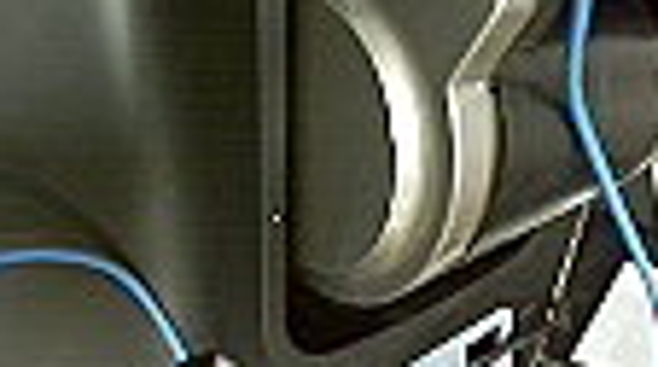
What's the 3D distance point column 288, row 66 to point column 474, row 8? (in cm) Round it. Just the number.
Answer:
6
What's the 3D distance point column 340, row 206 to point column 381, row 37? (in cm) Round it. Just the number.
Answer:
5
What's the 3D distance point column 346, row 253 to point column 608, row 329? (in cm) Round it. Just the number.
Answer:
83
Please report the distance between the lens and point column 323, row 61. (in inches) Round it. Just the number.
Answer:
6
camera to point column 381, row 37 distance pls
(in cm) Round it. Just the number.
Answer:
15
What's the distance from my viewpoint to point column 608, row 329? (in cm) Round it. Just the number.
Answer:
86
